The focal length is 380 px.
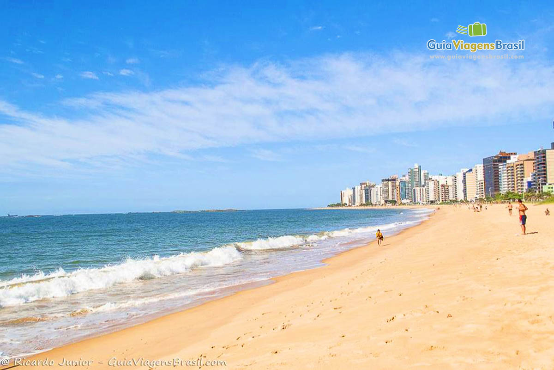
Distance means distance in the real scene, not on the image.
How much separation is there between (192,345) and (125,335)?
2428 mm

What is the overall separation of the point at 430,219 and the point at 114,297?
62.7 meters

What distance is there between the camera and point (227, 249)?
89.4 feet

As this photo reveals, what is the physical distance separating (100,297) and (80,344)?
596 centimetres

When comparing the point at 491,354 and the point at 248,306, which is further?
the point at 248,306

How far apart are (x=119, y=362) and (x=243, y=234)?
4200 cm

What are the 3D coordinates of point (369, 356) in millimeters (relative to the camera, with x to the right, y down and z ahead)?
(1270, 2358, 5191)

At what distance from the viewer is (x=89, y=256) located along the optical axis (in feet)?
94.2

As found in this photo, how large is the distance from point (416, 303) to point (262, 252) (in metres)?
21.7

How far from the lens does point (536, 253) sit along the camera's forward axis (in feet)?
39.7

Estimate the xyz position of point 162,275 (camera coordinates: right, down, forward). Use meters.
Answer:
(-5.86, 4.61, 19.23)

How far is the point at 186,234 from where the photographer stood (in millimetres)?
51844

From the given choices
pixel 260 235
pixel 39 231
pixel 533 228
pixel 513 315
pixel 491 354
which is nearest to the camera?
pixel 491 354

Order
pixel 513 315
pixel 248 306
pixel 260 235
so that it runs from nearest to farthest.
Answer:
pixel 513 315 < pixel 248 306 < pixel 260 235

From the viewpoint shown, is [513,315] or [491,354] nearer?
[491,354]

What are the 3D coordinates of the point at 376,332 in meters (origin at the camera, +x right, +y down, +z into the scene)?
(1.63, 2.43, 6.21)

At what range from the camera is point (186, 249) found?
3309 cm

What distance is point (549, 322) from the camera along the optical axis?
555cm

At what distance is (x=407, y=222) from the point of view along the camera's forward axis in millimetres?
63312

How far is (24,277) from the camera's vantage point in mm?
18812

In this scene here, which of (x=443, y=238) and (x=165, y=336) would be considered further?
(x=443, y=238)

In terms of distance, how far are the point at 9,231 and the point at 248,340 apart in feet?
263

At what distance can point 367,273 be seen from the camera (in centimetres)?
1427
